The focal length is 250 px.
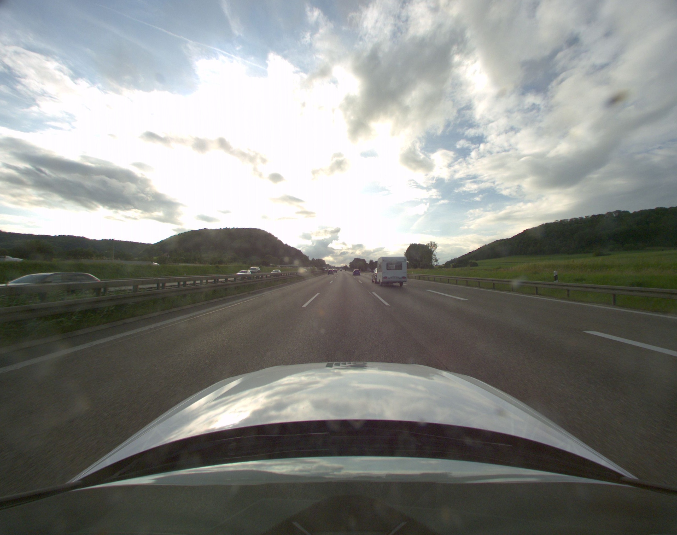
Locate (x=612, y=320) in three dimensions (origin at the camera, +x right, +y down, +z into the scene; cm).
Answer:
(745, 148, 701)

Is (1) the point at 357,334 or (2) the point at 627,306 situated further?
(2) the point at 627,306

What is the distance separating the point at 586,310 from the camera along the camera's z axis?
8571 millimetres

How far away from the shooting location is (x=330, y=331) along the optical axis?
6.23 metres

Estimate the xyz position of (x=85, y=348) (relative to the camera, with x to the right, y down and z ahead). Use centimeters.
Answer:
(-522, 164, 512)

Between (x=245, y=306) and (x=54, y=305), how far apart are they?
5498 millimetres

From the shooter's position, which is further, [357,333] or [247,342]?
[357,333]

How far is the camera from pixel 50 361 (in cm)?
443

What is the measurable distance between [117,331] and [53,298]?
180 cm

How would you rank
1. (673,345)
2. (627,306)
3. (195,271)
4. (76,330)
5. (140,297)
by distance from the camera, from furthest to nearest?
(195,271) > (627,306) > (140,297) > (76,330) > (673,345)

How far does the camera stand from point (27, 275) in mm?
22126

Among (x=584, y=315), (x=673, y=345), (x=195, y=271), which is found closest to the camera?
(x=673, y=345)

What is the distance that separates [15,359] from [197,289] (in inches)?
295

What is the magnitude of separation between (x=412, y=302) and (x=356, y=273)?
49255 millimetres

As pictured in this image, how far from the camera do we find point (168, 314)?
906 cm

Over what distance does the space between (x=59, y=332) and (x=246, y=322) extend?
411 cm

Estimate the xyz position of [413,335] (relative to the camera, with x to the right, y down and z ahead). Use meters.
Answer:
(1.61, 1.58, 5.84)

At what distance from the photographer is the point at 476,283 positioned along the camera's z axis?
2333 centimetres

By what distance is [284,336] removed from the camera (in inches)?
227

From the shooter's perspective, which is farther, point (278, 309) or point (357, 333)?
point (278, 309)

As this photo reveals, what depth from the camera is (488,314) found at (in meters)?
8.18

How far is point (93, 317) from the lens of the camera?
23.3 ft

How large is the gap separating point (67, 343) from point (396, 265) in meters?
17.4
